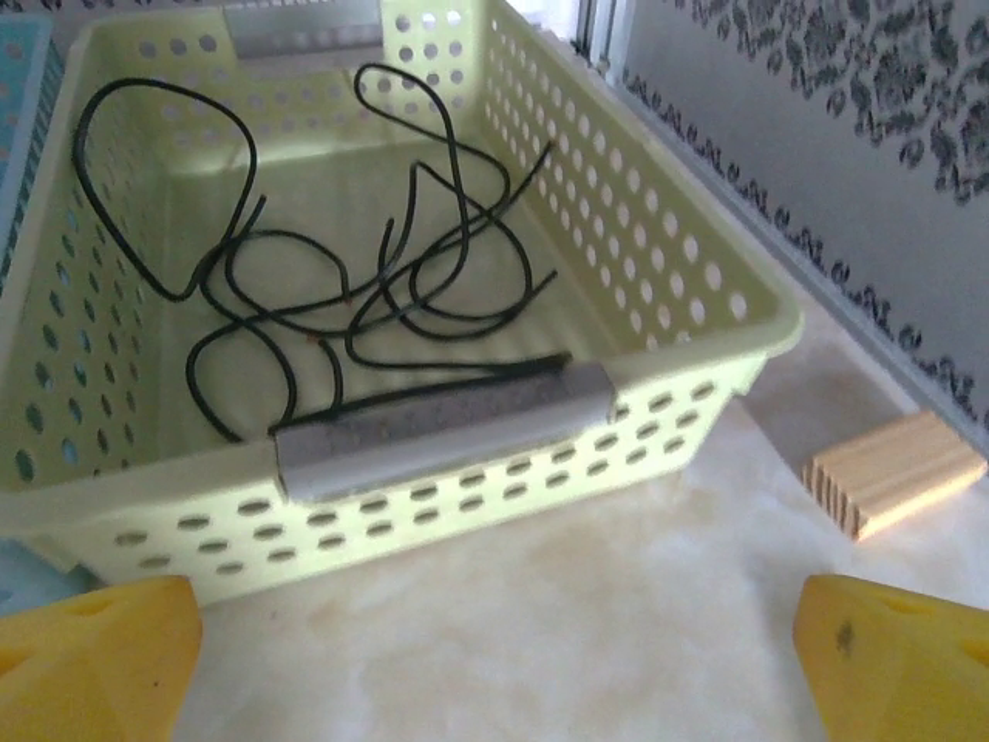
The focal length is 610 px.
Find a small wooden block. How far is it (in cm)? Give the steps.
Location: (893, 470)
Opposite edges: (874, 430), (916, 514)
Apparent size = √((916 − 874)² + (514 − 430)²) = 94 px
Actual size ≈ 3.3 cm
Depth = focal length × actual size / apparent size = 610 × 3.3 / 94 = 21.4 cm
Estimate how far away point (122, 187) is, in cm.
27.0
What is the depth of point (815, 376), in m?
0.265
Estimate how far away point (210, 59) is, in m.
0.318
